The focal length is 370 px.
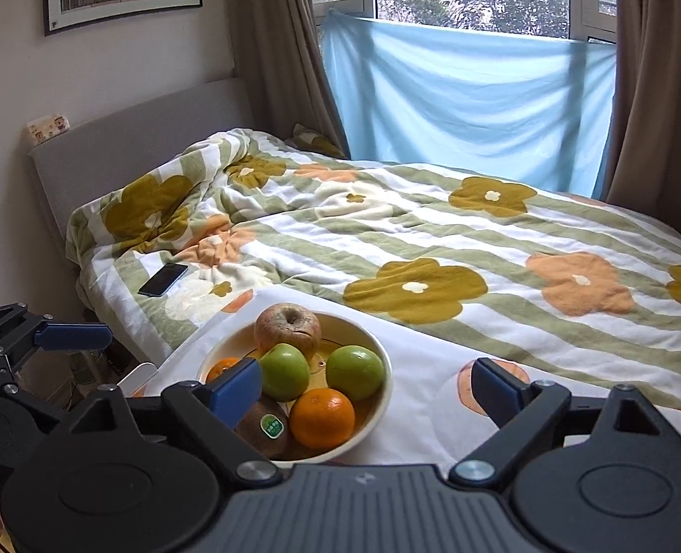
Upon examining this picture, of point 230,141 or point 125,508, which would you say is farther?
point 230,141

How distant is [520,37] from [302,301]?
4.559 feet

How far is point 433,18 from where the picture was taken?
1281 mm

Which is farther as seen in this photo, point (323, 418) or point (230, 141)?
point (230, 141)

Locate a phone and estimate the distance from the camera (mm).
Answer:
[163, 280], 906 mm

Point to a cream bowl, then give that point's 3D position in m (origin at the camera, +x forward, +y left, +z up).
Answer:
(381, 392), at (0.338, -0.038, -0.109)

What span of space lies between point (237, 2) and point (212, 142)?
3.144 ft

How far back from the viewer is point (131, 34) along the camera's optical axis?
3.515 ft

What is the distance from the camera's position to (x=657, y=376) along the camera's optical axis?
0.497 m

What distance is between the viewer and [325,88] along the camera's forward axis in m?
1.597

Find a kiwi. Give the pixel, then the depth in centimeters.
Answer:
[264,427], 29.5 centimeters

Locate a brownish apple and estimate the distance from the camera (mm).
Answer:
(286, 330), 367 mm

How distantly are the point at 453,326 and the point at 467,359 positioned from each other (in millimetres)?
278

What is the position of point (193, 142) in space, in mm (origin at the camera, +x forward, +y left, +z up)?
(1409, 623, 558)

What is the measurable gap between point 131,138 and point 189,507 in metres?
1.450

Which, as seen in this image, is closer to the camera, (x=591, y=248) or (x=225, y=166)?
(x=591, y=248)

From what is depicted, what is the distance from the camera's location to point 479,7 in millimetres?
1161

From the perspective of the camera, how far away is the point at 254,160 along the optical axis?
1.416 metres

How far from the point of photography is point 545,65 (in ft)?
3.750

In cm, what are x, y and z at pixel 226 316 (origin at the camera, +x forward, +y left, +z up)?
(49.0, 15.6, -5.4)

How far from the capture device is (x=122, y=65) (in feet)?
3.587
